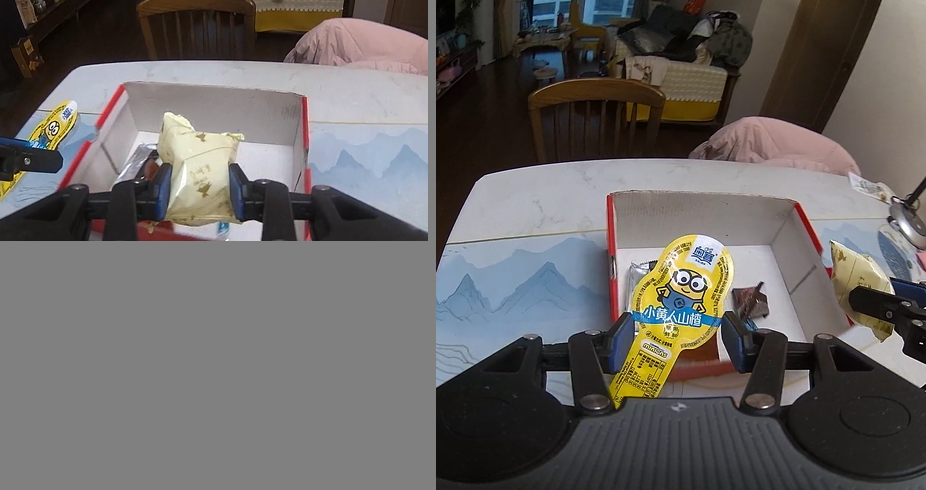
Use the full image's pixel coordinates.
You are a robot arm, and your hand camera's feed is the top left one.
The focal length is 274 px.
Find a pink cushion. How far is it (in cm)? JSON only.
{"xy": [372, 47], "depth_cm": 65.6}
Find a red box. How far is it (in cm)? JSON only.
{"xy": [304, 135], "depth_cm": 31.0}
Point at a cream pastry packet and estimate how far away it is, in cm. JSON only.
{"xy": [199, 167], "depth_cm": 13.2}
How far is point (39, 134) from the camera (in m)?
0.219
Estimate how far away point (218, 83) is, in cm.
57.1
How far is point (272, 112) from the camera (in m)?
0.389
